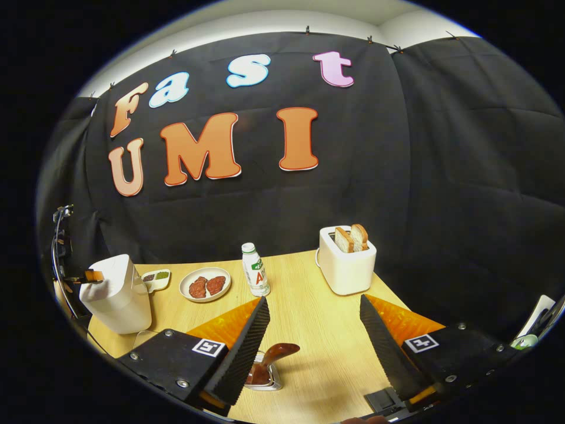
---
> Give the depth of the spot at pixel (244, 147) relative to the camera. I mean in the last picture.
About 70.1 centimeters.
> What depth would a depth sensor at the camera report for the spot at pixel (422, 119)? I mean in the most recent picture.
About 55.2 centimeters.
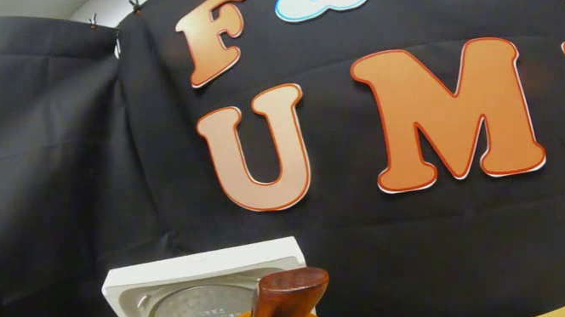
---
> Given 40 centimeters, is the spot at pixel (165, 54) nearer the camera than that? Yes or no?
No.
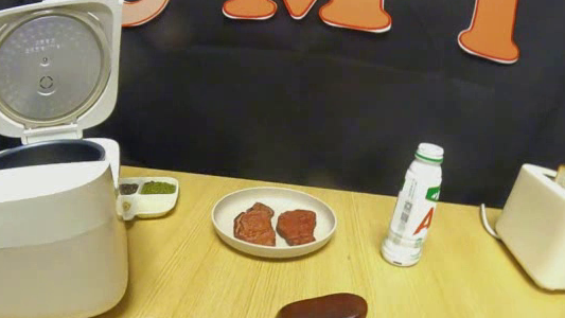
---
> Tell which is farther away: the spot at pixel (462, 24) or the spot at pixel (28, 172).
The spot at pixel (462, 24).
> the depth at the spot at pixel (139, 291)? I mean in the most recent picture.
About 37.3 centimeters.
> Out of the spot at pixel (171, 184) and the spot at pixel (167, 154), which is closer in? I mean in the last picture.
The spot at pixel (171, 184).
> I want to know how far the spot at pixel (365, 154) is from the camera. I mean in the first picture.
About 71.5 centimeters.
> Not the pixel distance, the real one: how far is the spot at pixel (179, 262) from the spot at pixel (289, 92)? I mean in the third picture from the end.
About 105.3 centimeters.
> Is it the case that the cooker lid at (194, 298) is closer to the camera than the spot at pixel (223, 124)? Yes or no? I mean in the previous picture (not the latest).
Yes.
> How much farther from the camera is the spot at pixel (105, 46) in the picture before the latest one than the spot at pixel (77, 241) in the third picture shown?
56.6 centimeters.
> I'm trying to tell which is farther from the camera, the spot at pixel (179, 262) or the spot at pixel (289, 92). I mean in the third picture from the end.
The spot at pixel (179, 262).
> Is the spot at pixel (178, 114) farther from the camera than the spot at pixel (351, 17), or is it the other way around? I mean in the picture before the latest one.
The spot at pixel (178, 114).
